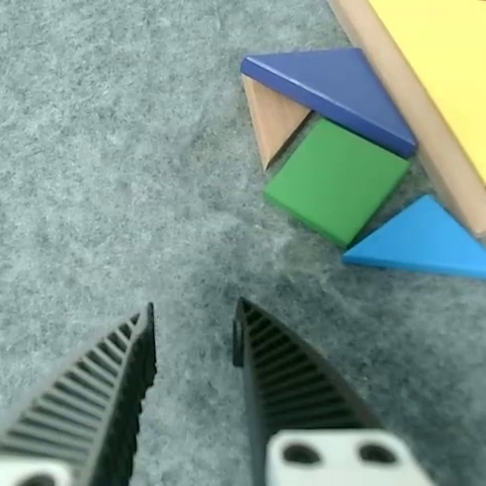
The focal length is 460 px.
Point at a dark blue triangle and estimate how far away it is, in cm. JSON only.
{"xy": [334, 81], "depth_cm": 15.7}
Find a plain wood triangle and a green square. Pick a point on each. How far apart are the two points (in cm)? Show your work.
Plain wood triangle: pixel (275, 113), depth ≈ 16.4 cm
Green square: pixel (338, 176), depth ≈ 14.8 cm
Offset across the image ≈ 3.0 cm
Depth offset = 16.4 - 14.8 = 1.6 cm
Distance = √(offset across the image² + depth offset²) = √(3.0² + 1.6²) = 3.4 cm
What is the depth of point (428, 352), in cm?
13.4
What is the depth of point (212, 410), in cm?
15.0
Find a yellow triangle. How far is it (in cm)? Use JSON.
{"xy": [462, 46], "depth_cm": 15.4}
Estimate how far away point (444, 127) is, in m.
0.147
